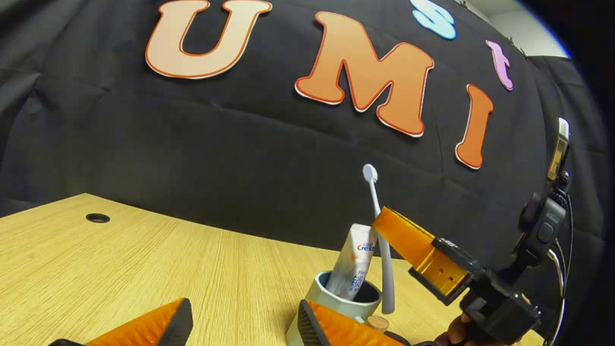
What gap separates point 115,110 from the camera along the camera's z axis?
0.49m

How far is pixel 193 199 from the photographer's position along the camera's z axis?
0.58 m

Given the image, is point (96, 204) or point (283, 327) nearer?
point (283, 327)

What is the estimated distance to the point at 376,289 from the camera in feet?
0.83

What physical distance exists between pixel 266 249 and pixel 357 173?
0.33 m

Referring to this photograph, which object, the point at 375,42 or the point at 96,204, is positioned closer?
the point at 96,204

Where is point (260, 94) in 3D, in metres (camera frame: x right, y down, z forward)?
(-0.107, -0.227, 0.578)

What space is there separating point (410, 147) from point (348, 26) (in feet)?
1.44

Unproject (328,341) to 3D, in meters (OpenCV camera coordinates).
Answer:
(0.016, 0.089, 0.090)

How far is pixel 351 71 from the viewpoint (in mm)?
616

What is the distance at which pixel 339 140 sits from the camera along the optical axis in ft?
2.10

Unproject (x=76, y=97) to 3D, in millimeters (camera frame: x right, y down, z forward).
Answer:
(-629, -288, 429)

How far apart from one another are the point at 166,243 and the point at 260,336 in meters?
0.29

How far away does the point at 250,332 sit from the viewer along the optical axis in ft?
0.76

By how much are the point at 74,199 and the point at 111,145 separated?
0.672 ft

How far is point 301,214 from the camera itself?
64.7cm

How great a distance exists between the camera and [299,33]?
1.881 feet

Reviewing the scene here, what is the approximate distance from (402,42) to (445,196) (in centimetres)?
57.2

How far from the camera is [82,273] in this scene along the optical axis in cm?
19.7

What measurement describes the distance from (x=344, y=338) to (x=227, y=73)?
0.64 metres

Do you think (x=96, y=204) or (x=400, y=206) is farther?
(x=400, y=206)
